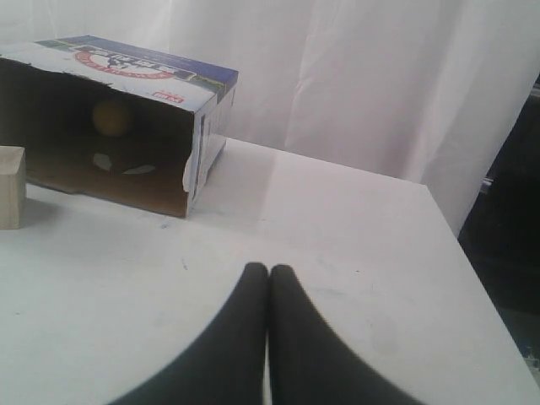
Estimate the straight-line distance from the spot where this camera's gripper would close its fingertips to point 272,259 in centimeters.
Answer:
34.4

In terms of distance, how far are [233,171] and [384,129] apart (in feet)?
1.156

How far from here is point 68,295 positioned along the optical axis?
1.163 ft

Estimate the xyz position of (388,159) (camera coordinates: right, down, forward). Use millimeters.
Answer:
(246, -51, 857)

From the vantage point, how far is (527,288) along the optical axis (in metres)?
1.749

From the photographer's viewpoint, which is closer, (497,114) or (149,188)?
(149,188)

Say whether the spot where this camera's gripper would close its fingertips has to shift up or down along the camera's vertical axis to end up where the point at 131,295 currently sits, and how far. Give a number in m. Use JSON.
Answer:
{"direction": "down", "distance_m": 0.066}

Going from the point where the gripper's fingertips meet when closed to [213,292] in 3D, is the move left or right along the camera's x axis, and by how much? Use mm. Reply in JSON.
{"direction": "left", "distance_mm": 52}

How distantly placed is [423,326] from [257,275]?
1.207 feet

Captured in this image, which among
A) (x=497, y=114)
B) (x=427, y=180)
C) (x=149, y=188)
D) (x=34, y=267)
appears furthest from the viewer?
(x=427, y=180)

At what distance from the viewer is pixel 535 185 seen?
5.796 ft

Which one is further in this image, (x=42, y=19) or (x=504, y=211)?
(x=504, y=211)

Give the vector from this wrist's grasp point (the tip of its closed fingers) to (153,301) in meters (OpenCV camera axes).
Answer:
(-0.102, 0.071, 0.249)

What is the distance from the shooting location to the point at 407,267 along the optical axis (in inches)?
19.98

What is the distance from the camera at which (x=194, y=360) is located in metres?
0.070

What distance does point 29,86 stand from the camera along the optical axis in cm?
52.3

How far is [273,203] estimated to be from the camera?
0.576 meters

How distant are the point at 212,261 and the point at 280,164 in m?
0.298

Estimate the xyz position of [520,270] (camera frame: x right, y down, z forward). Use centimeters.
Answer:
(106.0, 36.1, 177.2)

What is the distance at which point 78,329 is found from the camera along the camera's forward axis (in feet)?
1.073

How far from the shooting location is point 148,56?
23.55 inches

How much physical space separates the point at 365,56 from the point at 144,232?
524 millimetres

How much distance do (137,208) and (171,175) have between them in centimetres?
9.5

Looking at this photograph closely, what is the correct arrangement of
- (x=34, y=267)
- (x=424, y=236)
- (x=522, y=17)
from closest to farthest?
(x=34, y=267) < (x=424, y=236) < (x=522, y=17)

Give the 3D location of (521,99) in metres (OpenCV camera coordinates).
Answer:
(0.447, -0.151, 0.741)

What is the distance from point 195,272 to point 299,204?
0.218 meters

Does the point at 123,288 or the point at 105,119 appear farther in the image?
the point at 105,119
